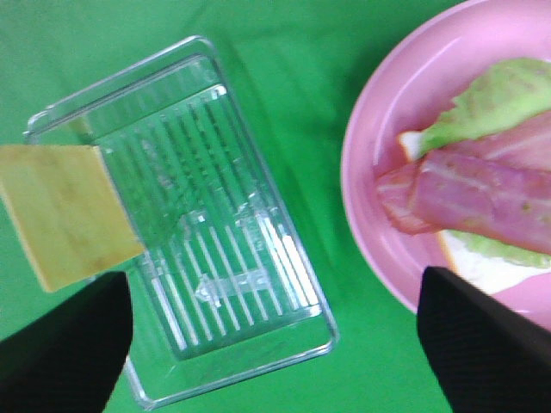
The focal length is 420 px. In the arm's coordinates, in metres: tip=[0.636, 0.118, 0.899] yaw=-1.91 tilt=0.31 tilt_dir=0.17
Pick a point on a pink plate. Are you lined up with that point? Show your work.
Pink plate: at (433, 64)
Spot straight below the gripper: (307, 211)
Gap right in the image: about 0.075 m
Gap up in the image: about 0.094 m
Image right, in the arm's axes = (cos(yaw), sin(yaw)) = (cos(-1.91), sin(-1.91)) = (-0.333, -0.943)
Image up, in the arm's axes = (-sin(yaw), cos(yaw)) = (0.943, -0.333)
Move = gap right * image right + gap up * image up = 0.075 * (-0.333, -0.943) + 0.094 * (0.943, -0.333) = (0.064, -0.102) m
New position = tip + move = (0.636, 0.118) + (0.064, -0.102) = (0.700, 0.016) m
Length of the move = sqrt(0.064^2 + (-0.102)^2) = 0.120 m
Lined up (within 0.02 m)? 0.120 >= 0.02, so no
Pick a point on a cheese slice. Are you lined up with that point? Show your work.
Cheese slice: at (58, 193)
Spot straight below the gripper: (307, 211)
Gap right in the image: about -0.154 m
Gap up in the image: about 0.012 m
Image right, in the arm's axes = (cos(yaw), sin(yaw)) = (cos(-1.91), sin(-1.91)) = (-0.333, -0.943)
Image up, in the arm's axes = (-sin(yaw), cos(yaw)) = (0.943, -0.333)
Move = gap right * image right + gap up * image up = -0.154 * (-0.333, -0.943) + 0.012 * (0.943, -0.333) = (0.063, 0.141) m
New position = tip + move = (0.636, 0.118) + (0.063, 0.141) = (0.699, 0.259) m
Length of the move = sqrt(0.063^2 + 0.141^2) = 0.154 m
Lined up (within 0.02 m)? 0.154 >= 0.02, so no
